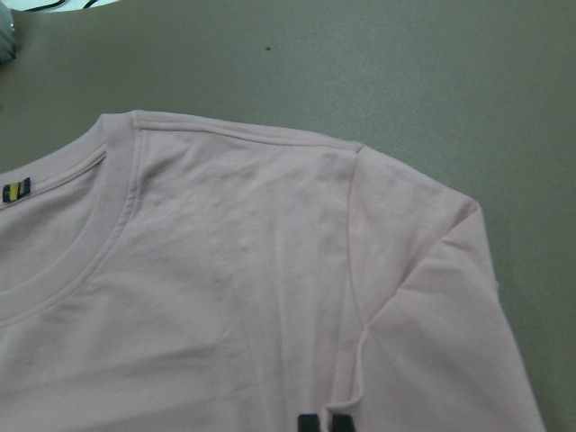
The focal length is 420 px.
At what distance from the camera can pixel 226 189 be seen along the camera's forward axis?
0.23 metres

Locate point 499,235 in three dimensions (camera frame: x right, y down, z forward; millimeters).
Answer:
(102, 10, 202)

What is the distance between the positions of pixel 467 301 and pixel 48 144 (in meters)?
0.25

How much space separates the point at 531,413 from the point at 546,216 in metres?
0.09

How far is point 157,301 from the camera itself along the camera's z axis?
0.682 ft

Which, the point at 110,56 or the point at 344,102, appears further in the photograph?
the point at 110,56

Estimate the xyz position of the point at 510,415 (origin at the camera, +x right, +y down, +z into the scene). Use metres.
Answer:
(0.092, 0.083, 0.172)

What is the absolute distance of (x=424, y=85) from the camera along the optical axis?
236mm

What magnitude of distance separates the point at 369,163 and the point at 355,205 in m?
0.03

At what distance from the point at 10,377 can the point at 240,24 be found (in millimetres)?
236

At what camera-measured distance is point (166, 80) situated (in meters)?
0.26

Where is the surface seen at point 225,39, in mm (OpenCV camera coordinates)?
(-40, -111, 264)

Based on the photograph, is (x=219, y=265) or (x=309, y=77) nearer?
(x=219, y=265)

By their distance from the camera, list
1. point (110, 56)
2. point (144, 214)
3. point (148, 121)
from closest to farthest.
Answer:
point (144, 214), point (148, 121), point (110, 56)

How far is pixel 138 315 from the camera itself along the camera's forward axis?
0.21 m

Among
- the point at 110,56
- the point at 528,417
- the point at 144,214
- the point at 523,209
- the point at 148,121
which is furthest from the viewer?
the point at 110,56

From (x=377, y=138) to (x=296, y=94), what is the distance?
5.4cm

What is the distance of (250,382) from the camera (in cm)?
19.0

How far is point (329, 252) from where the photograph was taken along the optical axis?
0.678 feet

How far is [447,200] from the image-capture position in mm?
208

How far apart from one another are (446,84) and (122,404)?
0.772ft

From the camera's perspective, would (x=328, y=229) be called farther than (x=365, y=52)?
No

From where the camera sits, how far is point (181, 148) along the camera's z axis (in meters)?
0.24
